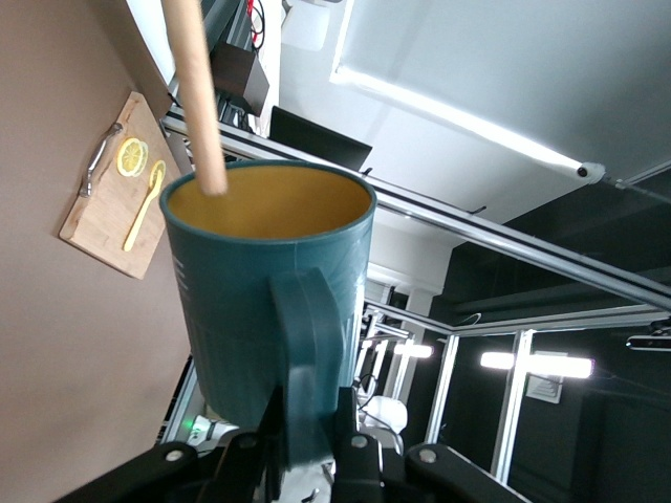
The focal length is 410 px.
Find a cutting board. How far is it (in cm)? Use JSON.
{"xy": [99, 222], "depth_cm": 60.1}
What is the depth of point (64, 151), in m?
0.489
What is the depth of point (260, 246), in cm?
12.2
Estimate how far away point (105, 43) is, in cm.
49.7
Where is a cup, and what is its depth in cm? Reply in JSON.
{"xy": [271, 254], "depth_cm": 12.3}
